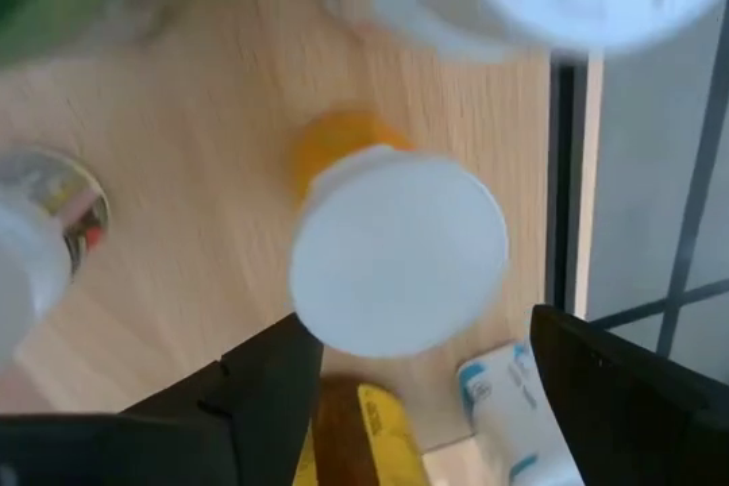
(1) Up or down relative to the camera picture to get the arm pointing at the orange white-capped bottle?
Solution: Up.
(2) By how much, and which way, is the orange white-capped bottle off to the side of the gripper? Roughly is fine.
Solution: 0.01 metres to the left.
